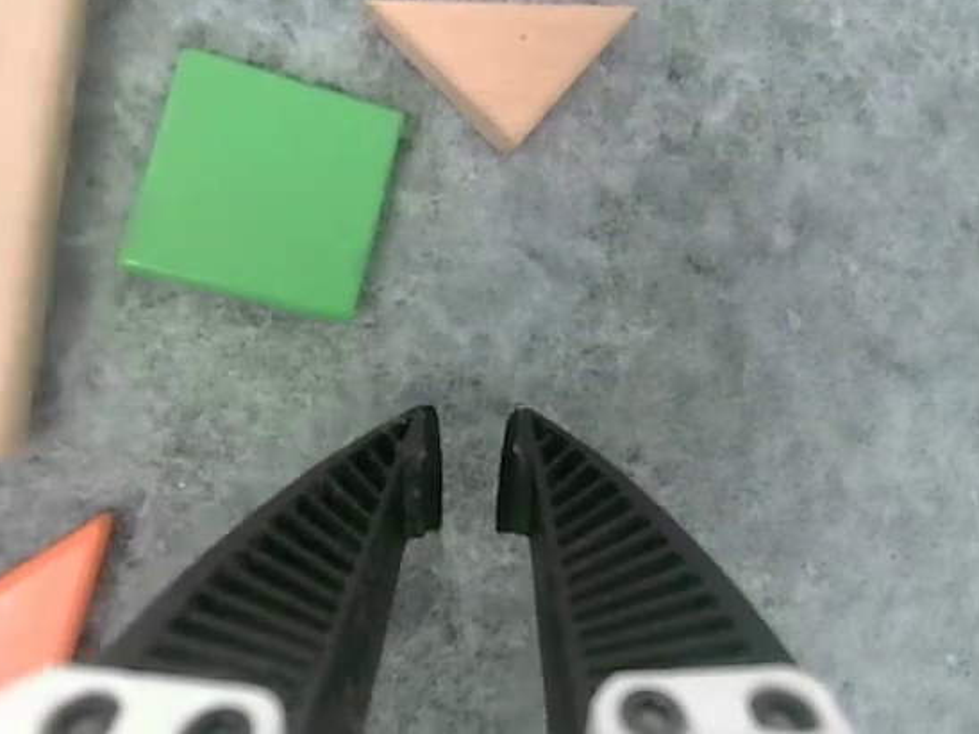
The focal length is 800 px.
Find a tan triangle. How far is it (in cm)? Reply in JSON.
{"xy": [504, 59], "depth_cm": 13.2}
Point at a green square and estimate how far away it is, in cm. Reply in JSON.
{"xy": [268, 166], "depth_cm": 12.1}
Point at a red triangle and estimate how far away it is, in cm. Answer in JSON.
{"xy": [15, 627], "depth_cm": 10.9}
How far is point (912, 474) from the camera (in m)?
0.157
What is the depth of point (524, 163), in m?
0.140
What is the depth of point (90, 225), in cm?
12.2
